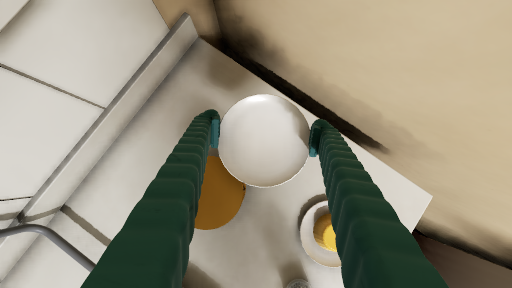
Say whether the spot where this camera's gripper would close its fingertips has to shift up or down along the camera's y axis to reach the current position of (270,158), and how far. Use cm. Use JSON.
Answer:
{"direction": "down", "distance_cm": 3.8}

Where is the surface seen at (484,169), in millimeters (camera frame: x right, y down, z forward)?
(444, 50, 421)

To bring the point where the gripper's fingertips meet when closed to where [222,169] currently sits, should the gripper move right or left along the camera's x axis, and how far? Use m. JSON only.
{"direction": "left", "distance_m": 0.065}

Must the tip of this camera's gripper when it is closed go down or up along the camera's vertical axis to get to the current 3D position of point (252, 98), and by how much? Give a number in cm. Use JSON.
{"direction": "up", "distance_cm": 4.8}

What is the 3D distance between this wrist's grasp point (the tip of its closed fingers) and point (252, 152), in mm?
34

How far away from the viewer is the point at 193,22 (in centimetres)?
48.6

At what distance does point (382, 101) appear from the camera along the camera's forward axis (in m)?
0.43

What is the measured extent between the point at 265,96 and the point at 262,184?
0.12 metres

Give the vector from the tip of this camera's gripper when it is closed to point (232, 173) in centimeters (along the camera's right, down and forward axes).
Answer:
(-4.4, 5.7, -0.8)

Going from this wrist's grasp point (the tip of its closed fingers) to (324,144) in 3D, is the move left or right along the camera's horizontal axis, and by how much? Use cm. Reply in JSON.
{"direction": "right", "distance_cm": 5.8}

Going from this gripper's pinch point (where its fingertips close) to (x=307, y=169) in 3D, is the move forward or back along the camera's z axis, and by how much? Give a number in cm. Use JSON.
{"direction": "forward", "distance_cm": 16.8}

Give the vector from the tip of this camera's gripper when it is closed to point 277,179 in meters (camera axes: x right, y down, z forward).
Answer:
(0.017, 0.066, -0.005)

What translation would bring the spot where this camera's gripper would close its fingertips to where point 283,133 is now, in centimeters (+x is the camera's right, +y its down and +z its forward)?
(2.7, 0.2, 0.9)

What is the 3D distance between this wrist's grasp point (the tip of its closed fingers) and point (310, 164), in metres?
0.21

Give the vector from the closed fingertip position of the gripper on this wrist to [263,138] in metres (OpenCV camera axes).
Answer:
(-0.002, 0.009, 0.008)

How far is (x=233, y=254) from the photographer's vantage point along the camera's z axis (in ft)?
1.47

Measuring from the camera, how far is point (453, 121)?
36.4 centimetres

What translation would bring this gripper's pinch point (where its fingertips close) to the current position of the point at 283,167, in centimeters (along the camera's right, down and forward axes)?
(2.6, 5.0, 0.3)

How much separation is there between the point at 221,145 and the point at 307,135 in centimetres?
12.1

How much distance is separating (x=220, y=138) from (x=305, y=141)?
11.9 cm
